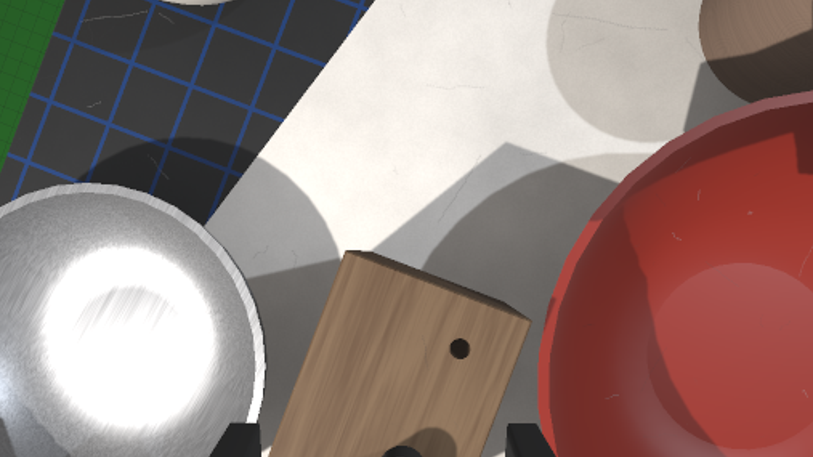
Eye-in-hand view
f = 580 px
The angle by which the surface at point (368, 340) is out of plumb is 90 degrees.
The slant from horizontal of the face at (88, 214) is 54 degrees.
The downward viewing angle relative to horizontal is 86 degrees.
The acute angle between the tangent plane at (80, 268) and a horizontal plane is 24 degrees.
